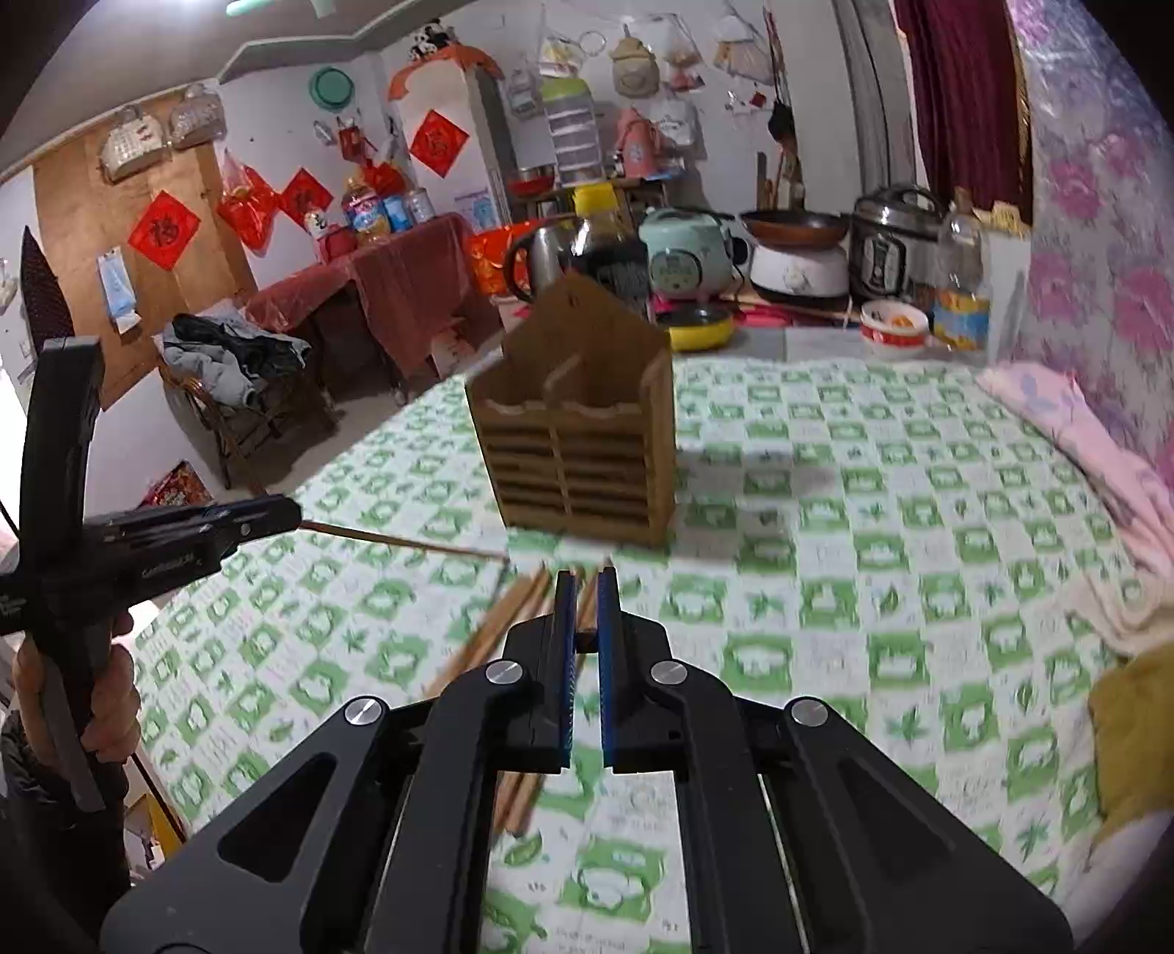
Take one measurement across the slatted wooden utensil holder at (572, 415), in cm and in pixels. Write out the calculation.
Physical size ≈ 20.2 cm
Opposite edges: (571, 274), (571, 532)
Apparent size = 532 - 274 = 258 px
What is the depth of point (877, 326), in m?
0.561
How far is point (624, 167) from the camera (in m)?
1.828
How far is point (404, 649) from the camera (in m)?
0.286
